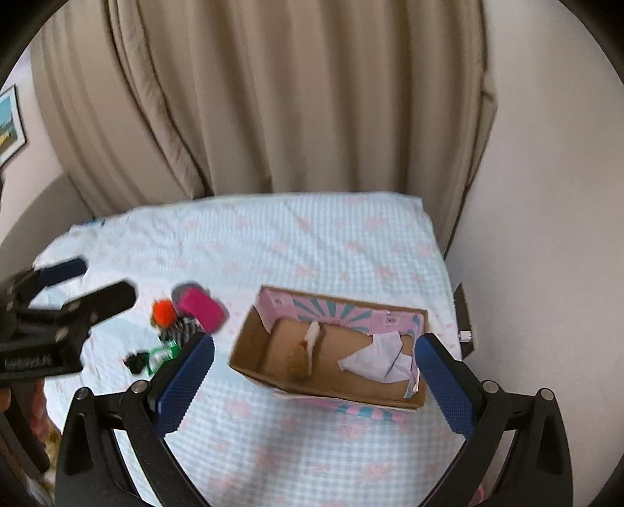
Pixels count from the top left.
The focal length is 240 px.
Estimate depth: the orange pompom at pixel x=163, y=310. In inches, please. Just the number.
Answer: 19.5
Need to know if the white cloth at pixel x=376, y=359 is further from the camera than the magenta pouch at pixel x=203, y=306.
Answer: No.
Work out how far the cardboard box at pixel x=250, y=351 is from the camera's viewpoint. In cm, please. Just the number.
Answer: 40.4
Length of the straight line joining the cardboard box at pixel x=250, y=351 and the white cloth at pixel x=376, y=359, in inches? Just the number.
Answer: 9.1
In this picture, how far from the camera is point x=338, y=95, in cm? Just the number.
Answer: 56.9
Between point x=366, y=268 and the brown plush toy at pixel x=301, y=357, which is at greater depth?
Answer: point x=366, y=268
